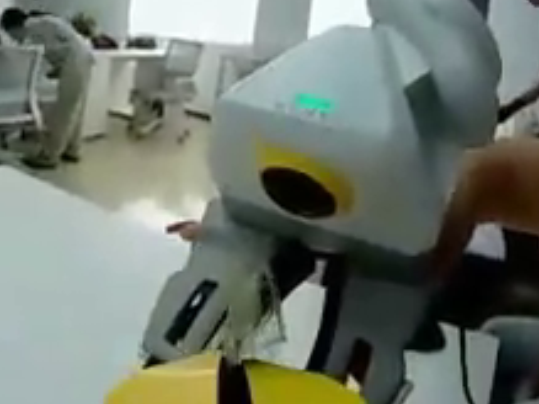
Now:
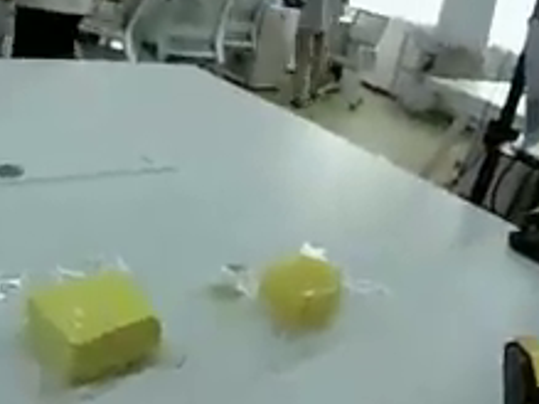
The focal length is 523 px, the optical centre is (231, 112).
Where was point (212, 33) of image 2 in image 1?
[25, 94]
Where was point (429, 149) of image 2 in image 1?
hidden
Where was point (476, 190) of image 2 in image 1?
hidden
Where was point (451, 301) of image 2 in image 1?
out of view
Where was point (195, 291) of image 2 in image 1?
out of view
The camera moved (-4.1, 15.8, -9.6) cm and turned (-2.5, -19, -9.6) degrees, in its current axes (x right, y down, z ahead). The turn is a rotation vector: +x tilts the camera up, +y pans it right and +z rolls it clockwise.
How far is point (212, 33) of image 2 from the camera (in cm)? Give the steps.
Same point in image 1: (25, 94)
Lens distortion: too large to triangulate
Depth by eye ≈ 362.6 cm
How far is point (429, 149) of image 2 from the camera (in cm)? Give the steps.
Same point in image 1: hidden, so can't triangulate
Depth by eye ≈ 405.8 cm
